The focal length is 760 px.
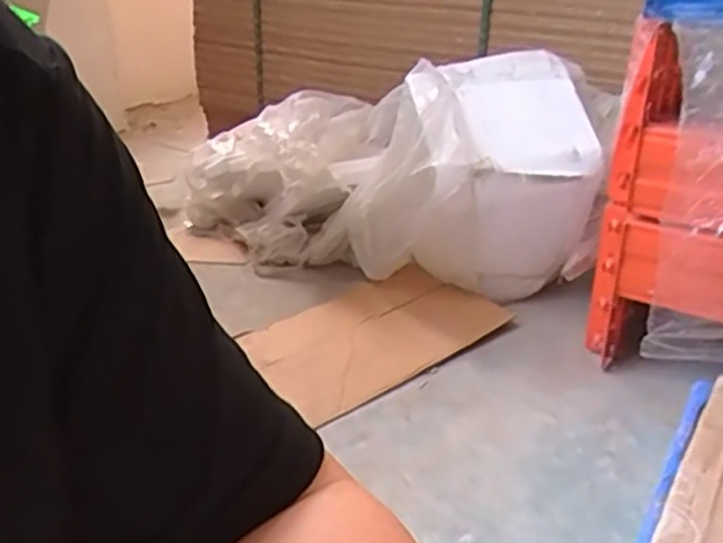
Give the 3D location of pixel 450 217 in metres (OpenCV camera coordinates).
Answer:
(0.161, -0.098, 1.366)

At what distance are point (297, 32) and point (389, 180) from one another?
635mm

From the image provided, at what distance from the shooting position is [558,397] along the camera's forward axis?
1.274m

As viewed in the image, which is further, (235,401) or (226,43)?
(226,43)

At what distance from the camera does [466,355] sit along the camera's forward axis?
133.9 centimetres

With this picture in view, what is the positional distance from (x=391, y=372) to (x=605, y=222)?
44.3cm

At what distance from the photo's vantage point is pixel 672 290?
1154mm

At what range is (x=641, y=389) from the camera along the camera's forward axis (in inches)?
49.47

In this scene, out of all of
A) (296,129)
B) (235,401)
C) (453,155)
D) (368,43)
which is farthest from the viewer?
(368,43)

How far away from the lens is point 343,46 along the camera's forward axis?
1824 mm

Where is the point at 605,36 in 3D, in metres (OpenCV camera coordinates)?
(0.459, -0.442, 1.432)

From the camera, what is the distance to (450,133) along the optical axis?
1.356m

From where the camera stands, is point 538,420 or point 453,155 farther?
point 453,155

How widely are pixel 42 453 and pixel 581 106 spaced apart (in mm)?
1281

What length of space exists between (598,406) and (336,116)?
0.839 meters

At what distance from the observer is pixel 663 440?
1.155m

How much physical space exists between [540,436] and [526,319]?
0.310m

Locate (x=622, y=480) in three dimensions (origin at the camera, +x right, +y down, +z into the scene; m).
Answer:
(0.364, 0.291, 1.058)

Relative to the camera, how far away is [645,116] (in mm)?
1068

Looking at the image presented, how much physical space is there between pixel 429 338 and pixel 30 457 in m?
1.160

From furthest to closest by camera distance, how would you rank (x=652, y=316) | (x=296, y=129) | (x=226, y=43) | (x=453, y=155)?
(x=226, y=43)
(x=296, y=129)
(x=453, y=155)
(x=652, y=316)

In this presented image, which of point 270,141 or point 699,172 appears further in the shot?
point 270,141

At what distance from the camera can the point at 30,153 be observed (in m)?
0.222
